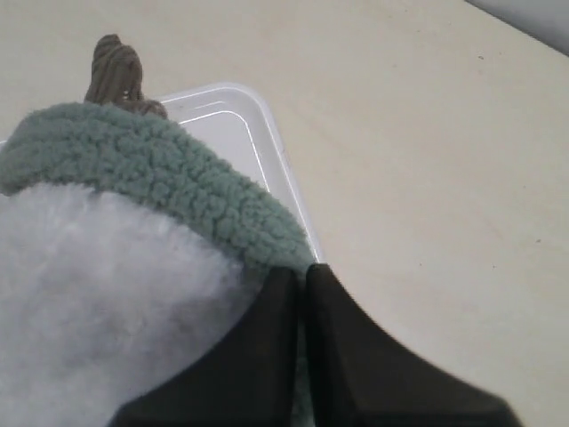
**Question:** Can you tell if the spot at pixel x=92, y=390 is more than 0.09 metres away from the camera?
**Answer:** yes

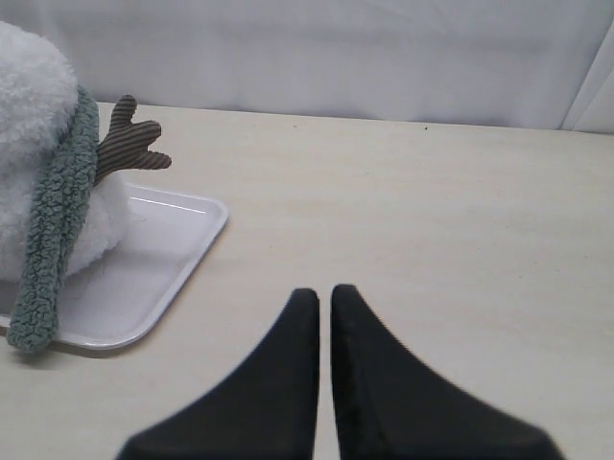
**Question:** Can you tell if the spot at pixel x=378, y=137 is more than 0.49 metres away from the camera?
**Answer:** yes

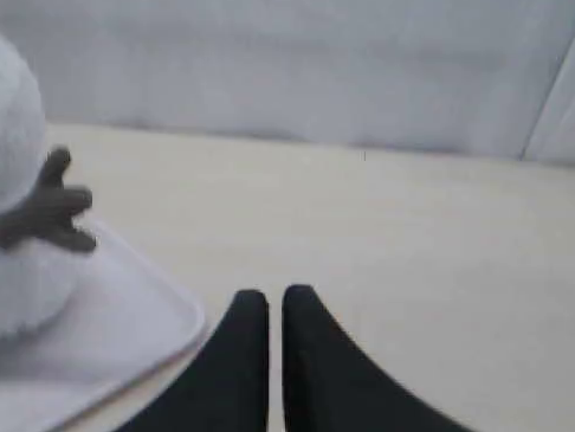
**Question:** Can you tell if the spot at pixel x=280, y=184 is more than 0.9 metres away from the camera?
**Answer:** no

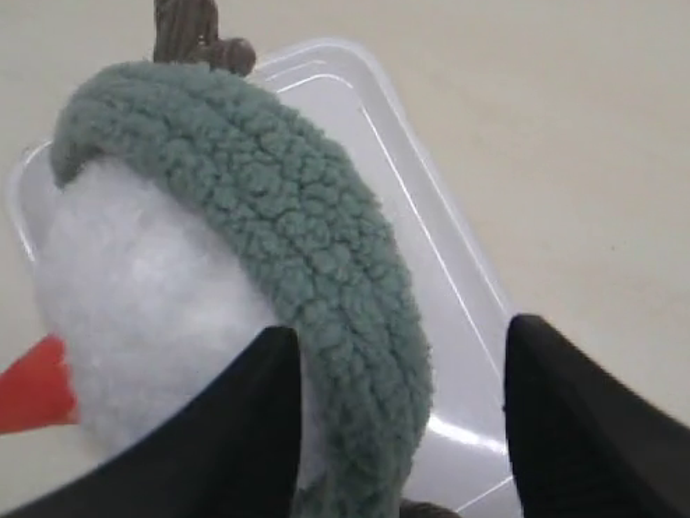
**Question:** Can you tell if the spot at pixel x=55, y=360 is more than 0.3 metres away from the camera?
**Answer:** no

